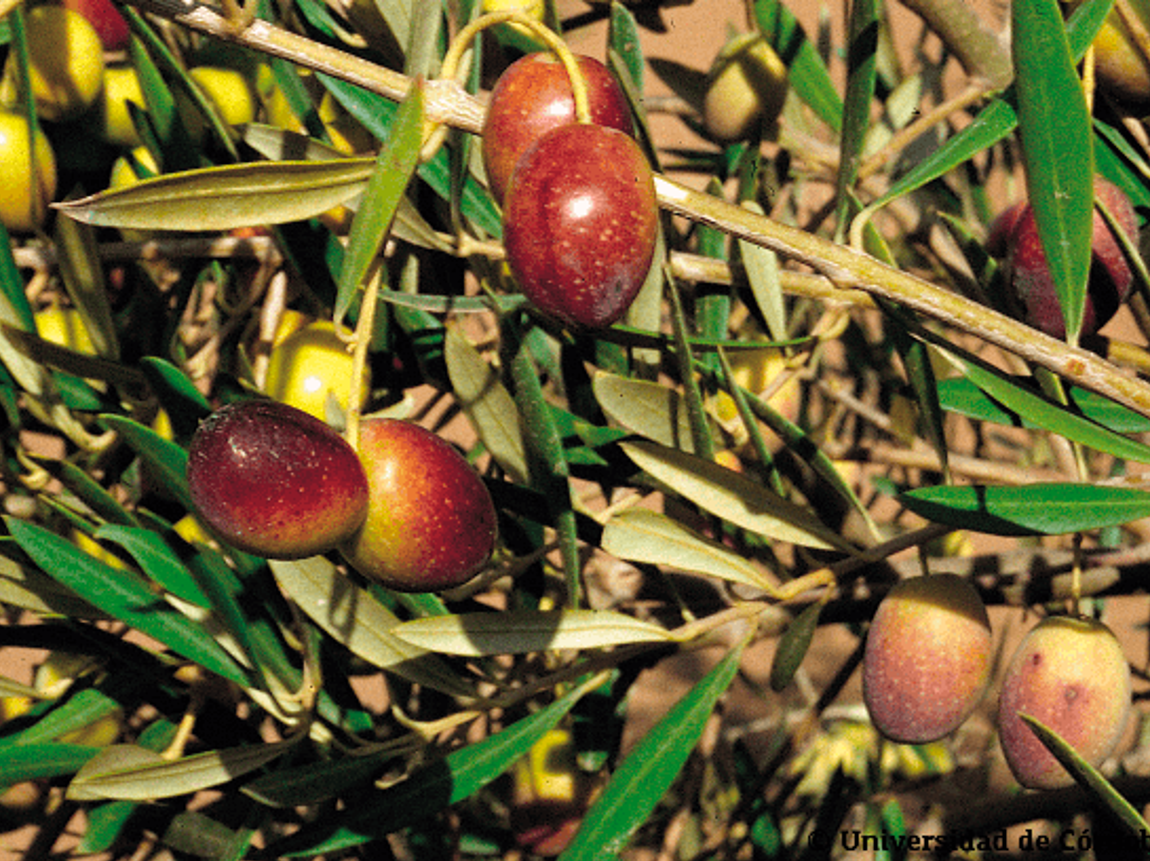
The yellow olive at (743, 89) sits 12.8 inches from the camera.
As the crow flies, the yellow olive at (743, 89) to the dark red olive at (581, 224) is 5.7 inches.
As for the surface at (916, 676) and the narrow green leaf at (224, 197), the farther away is the surface at (916, 676).
When the surface at (53, 26) and the dark red olive at (581, 224) are compared by distance to the camera, the closer is the dark red olive at (581, 224).
The surface at (49, 36) lies at roughly 12.0 inches from the camera.
The distance from the camera to the surface at (1039, 572) comes out to 12.8 inches.
Going straight from the narrow green leaf at (224, 197) to the surface at (916, 676) covers 5.7 inches.
